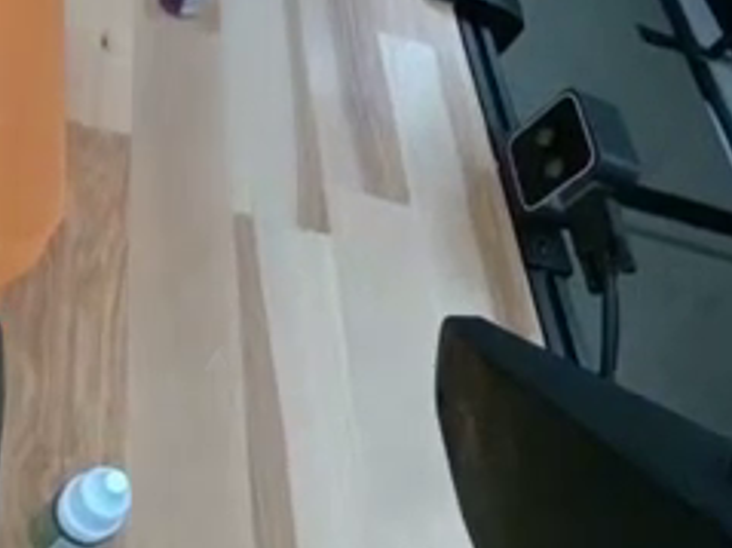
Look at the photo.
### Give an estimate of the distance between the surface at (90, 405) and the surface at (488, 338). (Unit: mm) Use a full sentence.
Between the surface at (90, 405) and the surface at (488, 338), the distance is 239 mm.

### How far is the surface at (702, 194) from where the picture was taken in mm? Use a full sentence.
The surface at (702, 194) is at a depth of 2350 mm.

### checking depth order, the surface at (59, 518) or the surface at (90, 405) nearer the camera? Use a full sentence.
Of the surface at (59, 518) and the surface at (90, 405), the camera is closer to the surface at (59, 518).

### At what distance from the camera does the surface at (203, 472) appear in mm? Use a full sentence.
The surface at (203, 472) appears at a camera distance of 328 mm.

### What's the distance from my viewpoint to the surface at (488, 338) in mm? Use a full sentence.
From where the picture was taken, the surface at (488, 338) is about 104 mm away.

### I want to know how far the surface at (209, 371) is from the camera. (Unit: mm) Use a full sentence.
The z-distance from the camera to the surface at (209, 371) is 350 mm.

